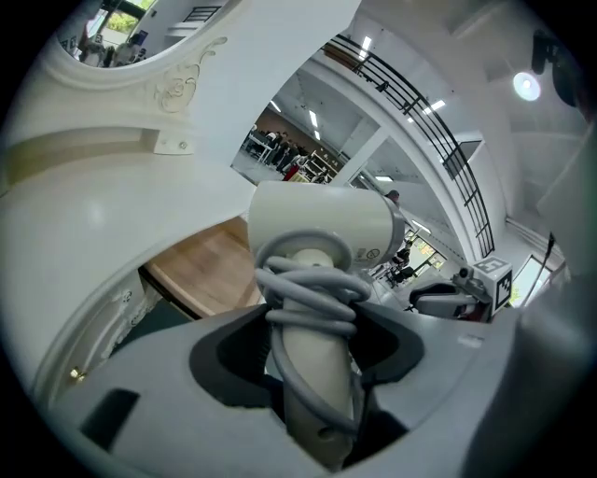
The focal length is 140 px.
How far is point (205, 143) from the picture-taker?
54.8 cm

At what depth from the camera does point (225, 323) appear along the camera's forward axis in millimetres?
70

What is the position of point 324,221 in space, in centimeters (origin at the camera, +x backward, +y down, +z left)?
(-11.1, -1.4, -1.8)

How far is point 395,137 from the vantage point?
6.431 feet

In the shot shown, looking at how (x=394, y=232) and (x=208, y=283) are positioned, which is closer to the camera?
(x=394, y=232)

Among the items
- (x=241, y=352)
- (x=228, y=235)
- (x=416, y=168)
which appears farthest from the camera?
(x=416, y=168)

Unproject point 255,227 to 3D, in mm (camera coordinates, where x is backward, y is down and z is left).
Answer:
(-110, -9, 37)

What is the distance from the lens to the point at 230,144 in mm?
745

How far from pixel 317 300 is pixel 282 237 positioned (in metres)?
0.052

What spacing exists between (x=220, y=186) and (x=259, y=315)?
45.1 cm

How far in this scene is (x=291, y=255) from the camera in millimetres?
110

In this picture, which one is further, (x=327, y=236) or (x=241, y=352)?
(x=327, y=236)

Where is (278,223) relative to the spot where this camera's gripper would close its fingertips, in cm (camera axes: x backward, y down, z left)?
(0.0, -6.5, 2.6)

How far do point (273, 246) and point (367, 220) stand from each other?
79 mm

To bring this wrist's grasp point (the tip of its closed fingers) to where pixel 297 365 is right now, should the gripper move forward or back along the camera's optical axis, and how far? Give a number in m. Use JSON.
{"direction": "back", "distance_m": 0.035}

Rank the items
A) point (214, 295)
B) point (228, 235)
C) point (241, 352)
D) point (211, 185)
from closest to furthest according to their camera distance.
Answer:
point (241, 352) → point (214, 295) → point (211, 185) → point (228, 235)

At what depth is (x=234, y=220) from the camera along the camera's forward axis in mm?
470

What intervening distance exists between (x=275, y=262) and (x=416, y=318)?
9.7 centimetres

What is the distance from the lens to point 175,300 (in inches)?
8.00

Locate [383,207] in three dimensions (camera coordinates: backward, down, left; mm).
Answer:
(-115, -28, -74)

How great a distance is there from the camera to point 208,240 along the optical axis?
399 millimetres

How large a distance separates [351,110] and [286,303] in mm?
3809

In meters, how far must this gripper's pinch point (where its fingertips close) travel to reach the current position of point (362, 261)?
0.057

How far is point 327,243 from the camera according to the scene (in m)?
0.109

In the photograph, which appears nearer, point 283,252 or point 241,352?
point 241,352

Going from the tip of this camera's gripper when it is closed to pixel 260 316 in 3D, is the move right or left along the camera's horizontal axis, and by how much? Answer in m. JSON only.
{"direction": "left", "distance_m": 0.037}

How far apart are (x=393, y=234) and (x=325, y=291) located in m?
0.078
